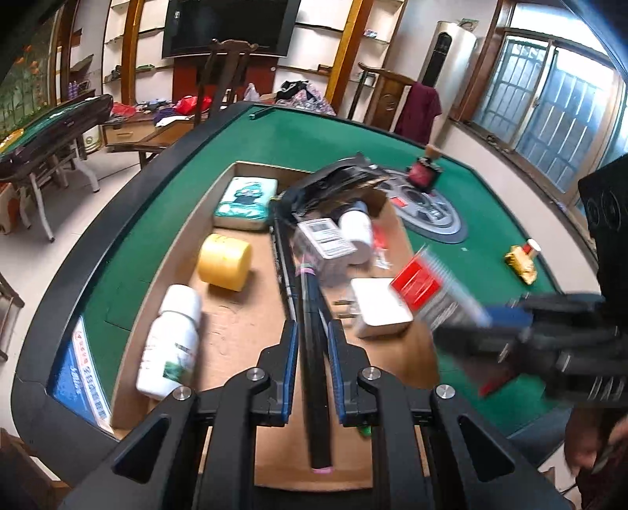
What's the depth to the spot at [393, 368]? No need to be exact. Estimated at 18 cm.
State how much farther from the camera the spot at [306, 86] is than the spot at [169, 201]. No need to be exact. 124 cm farther.
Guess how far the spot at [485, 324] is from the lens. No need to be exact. 9 cm, roughly.
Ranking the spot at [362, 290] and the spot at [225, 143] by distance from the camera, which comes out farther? The spot at [225, 143] sits farther back.
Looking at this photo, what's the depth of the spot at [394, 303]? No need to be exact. Roughly 19 cm.
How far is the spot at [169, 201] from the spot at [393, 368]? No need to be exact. Roughly 30 cm.
